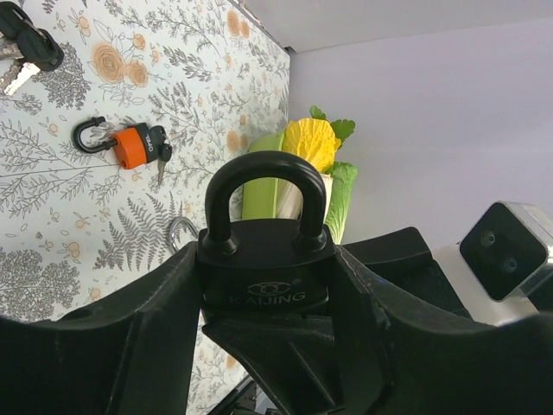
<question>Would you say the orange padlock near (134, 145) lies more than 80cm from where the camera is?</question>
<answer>nope</answer>
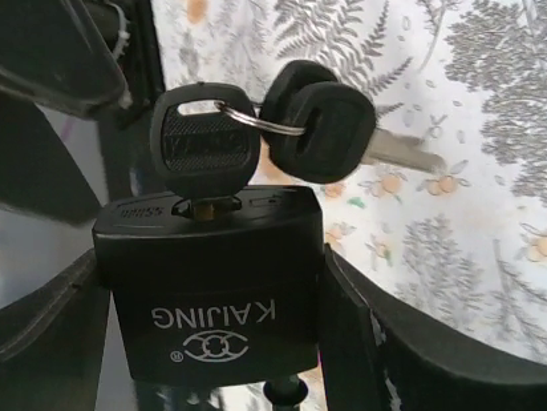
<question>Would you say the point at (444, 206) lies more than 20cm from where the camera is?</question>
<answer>yep</answer>
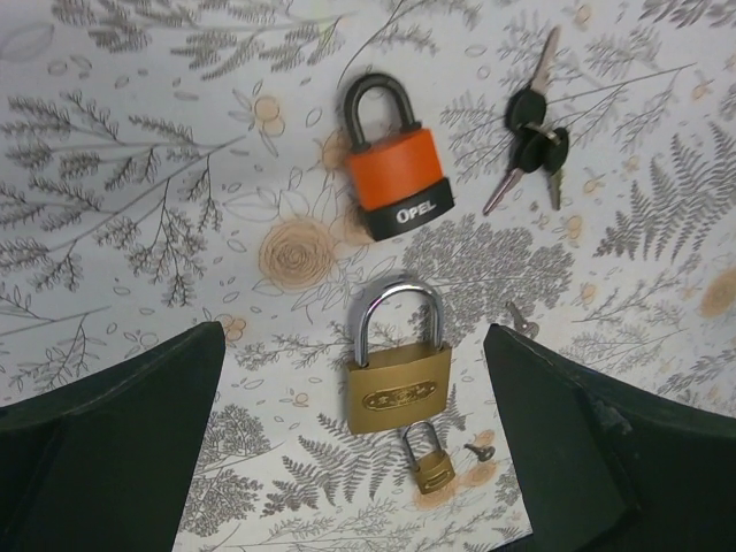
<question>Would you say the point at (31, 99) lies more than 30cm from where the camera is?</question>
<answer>nope</answer>
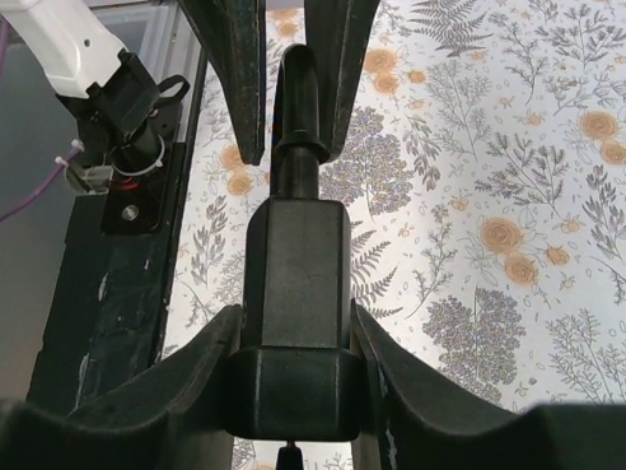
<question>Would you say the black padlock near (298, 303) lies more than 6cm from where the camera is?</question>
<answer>yep</answer>
